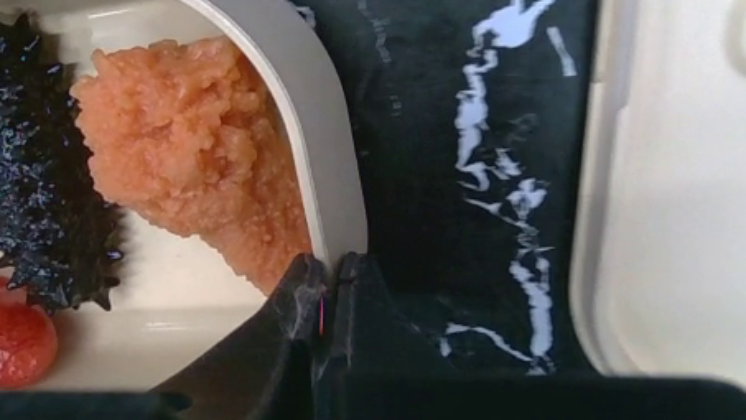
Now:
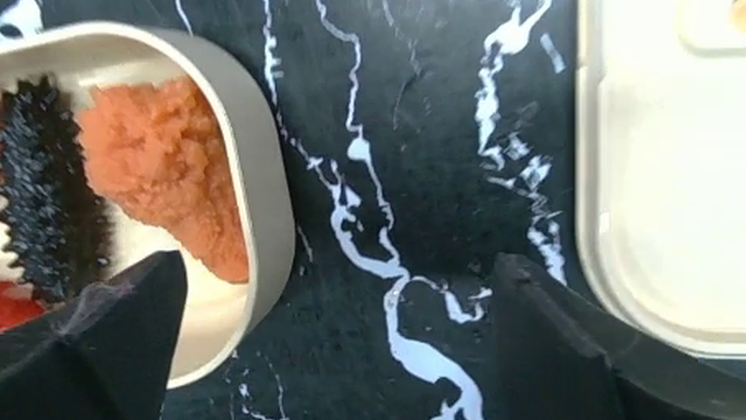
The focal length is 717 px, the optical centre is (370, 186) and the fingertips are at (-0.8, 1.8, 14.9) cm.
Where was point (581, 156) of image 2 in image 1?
[585, 193]
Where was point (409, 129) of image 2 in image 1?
[371, 132]
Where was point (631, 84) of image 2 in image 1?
[661, 111]
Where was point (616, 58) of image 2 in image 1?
[647, 76]
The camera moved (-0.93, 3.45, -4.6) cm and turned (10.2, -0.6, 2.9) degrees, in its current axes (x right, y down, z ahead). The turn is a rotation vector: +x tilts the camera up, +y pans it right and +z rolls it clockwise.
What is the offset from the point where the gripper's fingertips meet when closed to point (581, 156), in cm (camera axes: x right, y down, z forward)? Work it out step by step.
Same point in image 1: (585, 193)
Lens distortion: small
Without the rotation = (585, 193) rotated by (-10.2, 0.6, -2.9) degrees = (600, 311)
Disparity in y = 311 − 156 = 155 px
Pixels from centre = 311 − 186 = 125 px
Depth = (focal length × move down − pixels from centre × move ahead) ÷ disparity = (717 × 3.45 − 125 × (-4.6)) ÷ 155 = (2473.65 − (-575)) ÷ 155 = 3048.65 ÷ 155 = 19.7 cm
Right of the camera = (x − centre x) × depth ÷ focal length = (581 − 370) × 19.7 ÷ 717 = 5.8 cm
Down from the camera = (y − centre y) × depth ÷ focal length = (156 − 186) × 19.7 ÷ 717 = -0.8 cm
Offset = (right, down, depth) − fingertips = (5.8, -0.8, 19.7) − (-0.8, 1.8, 14.9) = (6.6, -2.6, 4.8) cm
Between the fingers? no
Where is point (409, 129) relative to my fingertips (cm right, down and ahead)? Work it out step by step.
Same point in image 1: (371, 132)
Lens distortion: small
Without the rotation = (371, 132) rotated by (-10.2, 0.6, -2.9) degrees = (379, 260)
Disparity in y = 260 − 129 = 131 px
Pixels from centre = 260 − 186 = 74 px
Depth = (focal length × move down − pixels from centre × move ahead) ÷ disparity = (717 × 3.45 − 74 × (-4.6)) ÷ 131 = (2473.65 − (-340.4)) ÷ 131 = 2814.05 ÷ 131 = 21.5 cm
Right of the camera = (x − centre x) × depth ÷ focal length = (409 − 370) × 21.5 ÷ 717 = 1.2 cm
Down from the camera = (y − centre y) × depth ÷ focal length = (129 − 186) × 21.5 ÷ 717 = -1.7 cm
Offset = (right, down, depth) − fingertips = (1.2, -1.7, 21.5) − (-0.8, 1.8, 14.9) = (2.0, -3.5, 6.6) cm
Between the fingers? no
